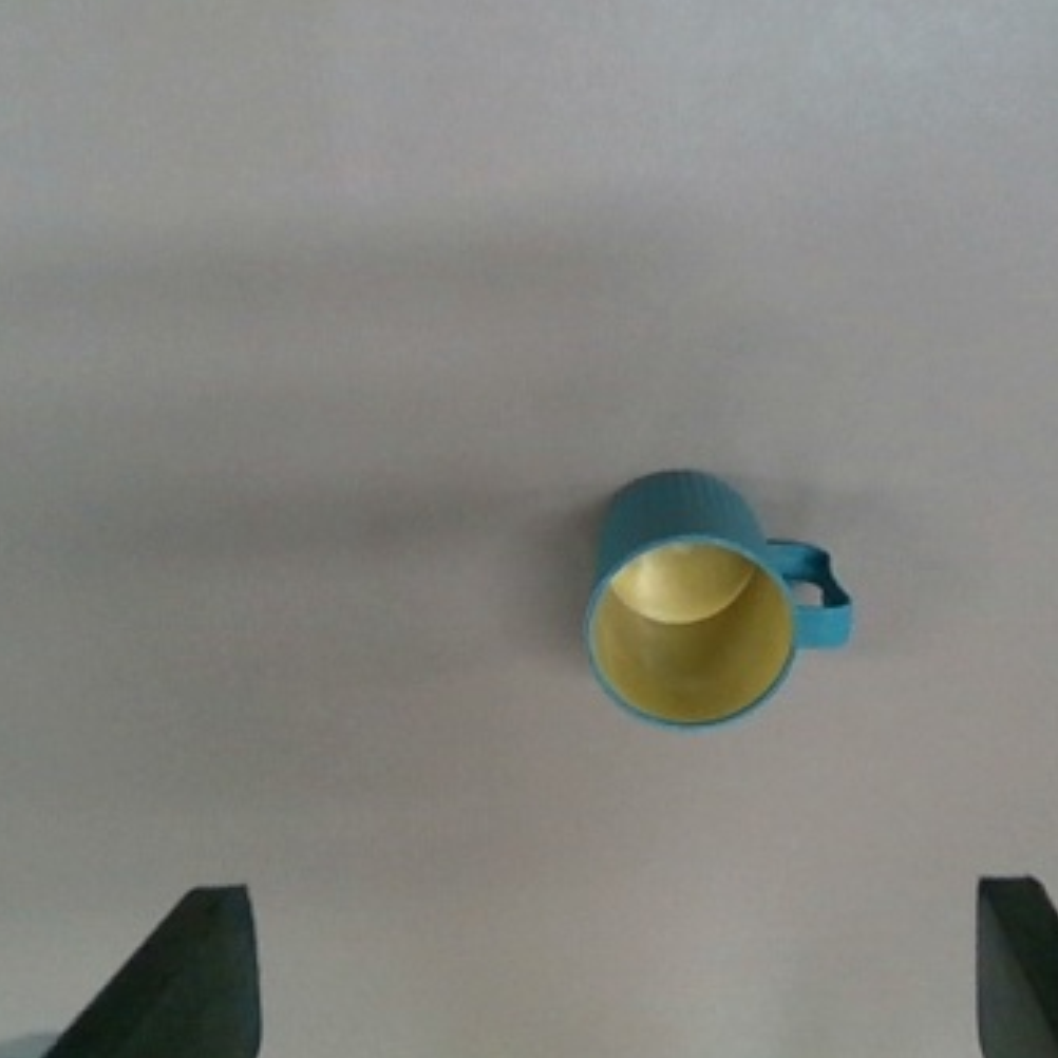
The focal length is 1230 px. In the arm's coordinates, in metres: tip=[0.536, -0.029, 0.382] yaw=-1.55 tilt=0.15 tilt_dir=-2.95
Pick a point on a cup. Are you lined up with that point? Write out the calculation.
Cup: at (701, 612)
Spot straight below the gripper: (639, 361)
Offset right in the image: about 0.027 m
Offset up in the image: about -0.118 m
Image right, in the arm's axes = (cos(yaw), sin(yaw)) = (cos(-1.55), sin(-1.55)) = (0.021, -1.000)
Image up, in the arm's axes = (-sin(yaw), cos(yaw)) = (1.000, 0.021)
Move = offset right * image right + offset up * image up = 0.027 * (0.021, -1.000) + (-0.118) * (1.000, 0.021) = (-0.117, -0.029) m
New position = tip + move = (0.536, -0.029) + (-0.117, -0.029) = (0.419, -0.058) m
Length of the move = sqrt((-0.117)^2 + (-0.029)^2) = 0.121 m
Lined up (within 0.02 m)? 0.121 >= 0.02, so no
